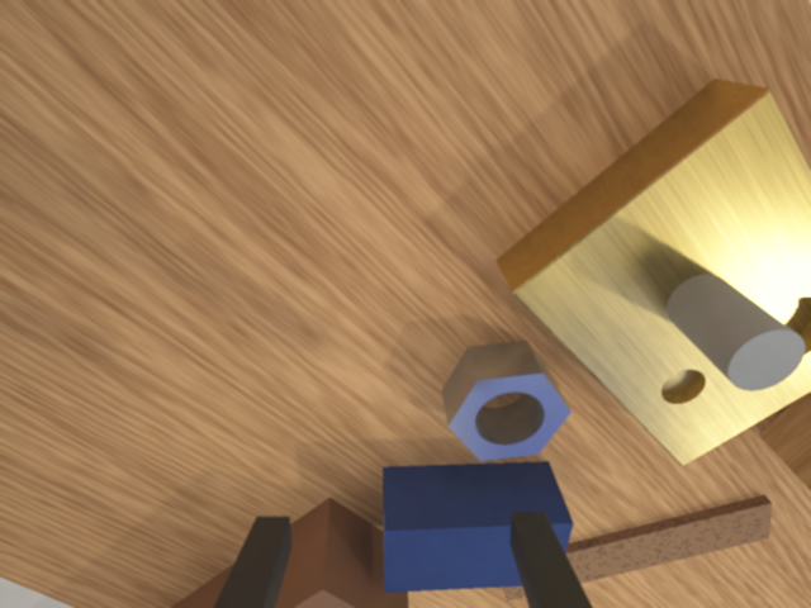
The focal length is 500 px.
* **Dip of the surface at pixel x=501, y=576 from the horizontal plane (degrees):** 0
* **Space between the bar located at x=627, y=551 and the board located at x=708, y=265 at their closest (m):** 0.06
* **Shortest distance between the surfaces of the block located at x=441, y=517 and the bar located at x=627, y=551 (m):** 0.02
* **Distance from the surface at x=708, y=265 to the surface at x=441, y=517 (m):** 0.11
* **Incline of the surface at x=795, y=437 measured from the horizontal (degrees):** 90
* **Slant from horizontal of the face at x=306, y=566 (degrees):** 90
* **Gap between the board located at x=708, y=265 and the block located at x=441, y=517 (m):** 0.04
